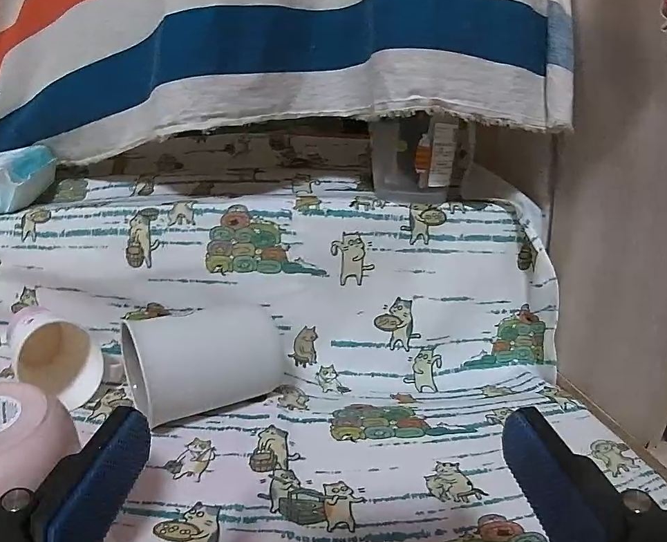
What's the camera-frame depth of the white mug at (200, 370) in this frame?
27.2 centimeters.
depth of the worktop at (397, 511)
21.7 centimeters.
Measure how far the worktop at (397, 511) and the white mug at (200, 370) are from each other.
15.7 centimeters.
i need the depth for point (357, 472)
25.3 centimeters.
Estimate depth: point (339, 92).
38.2 centimeters.
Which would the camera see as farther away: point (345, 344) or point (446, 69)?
Point (345, 344).
